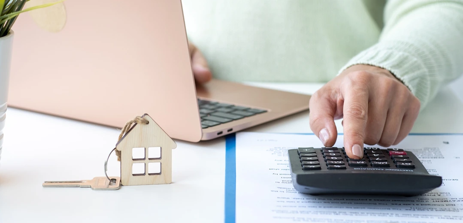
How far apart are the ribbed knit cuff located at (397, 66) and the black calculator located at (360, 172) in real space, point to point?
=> approximately 27.1 centimetres
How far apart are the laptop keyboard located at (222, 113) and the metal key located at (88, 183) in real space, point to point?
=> approximately 22.1 centimetres
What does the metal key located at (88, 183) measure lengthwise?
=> approximately 7.2 centimetres
